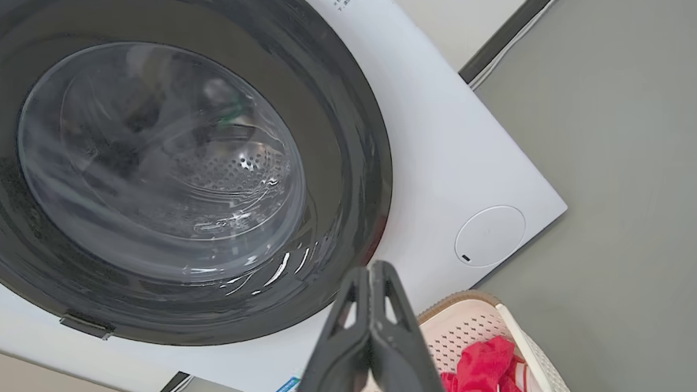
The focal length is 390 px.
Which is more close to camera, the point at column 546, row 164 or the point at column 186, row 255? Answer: the point at column 186, row 255
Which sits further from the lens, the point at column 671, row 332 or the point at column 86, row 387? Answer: the point at column 86, row 387
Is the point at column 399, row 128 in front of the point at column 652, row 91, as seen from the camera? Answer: yes
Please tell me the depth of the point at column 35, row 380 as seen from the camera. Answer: 47.3 inches
